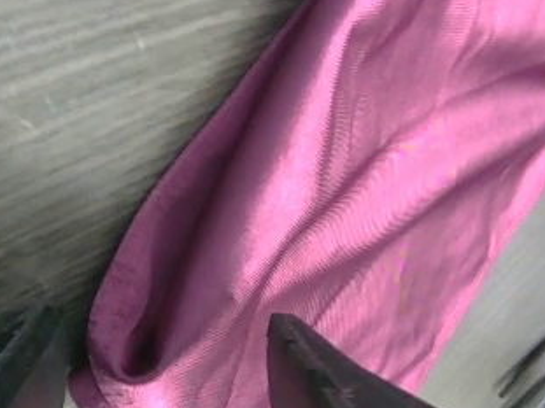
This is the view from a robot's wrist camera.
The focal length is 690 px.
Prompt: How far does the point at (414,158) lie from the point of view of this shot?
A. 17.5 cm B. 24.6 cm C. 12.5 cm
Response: B.

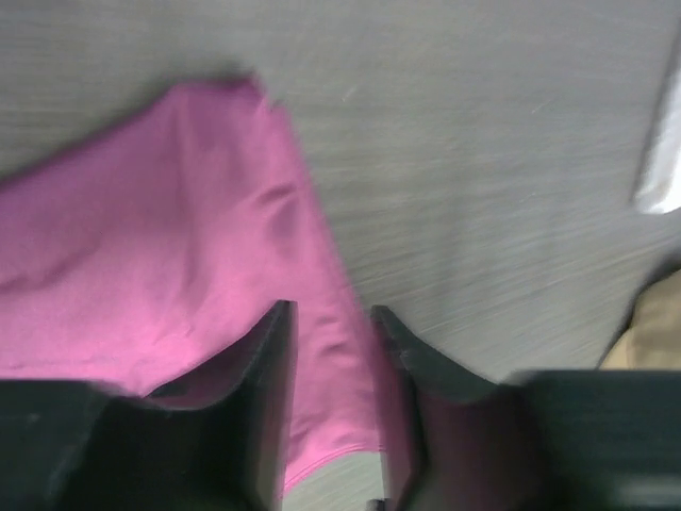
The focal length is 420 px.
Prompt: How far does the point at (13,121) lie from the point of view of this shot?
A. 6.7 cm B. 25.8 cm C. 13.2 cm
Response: C.

